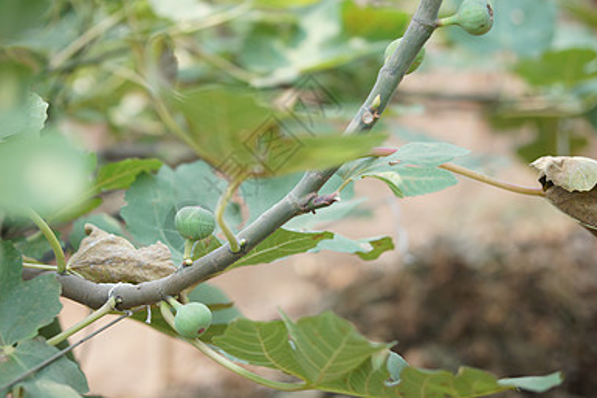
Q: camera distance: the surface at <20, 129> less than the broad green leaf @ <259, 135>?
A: No
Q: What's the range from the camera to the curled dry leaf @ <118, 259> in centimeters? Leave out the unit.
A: 56.8
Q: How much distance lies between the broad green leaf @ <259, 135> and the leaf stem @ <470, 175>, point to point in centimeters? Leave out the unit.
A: 14.4
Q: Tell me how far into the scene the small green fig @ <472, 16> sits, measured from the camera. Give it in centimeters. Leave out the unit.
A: 51.0
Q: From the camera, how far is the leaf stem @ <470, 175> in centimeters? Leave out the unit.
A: 53.4
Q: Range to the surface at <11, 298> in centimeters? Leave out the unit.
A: 55.2
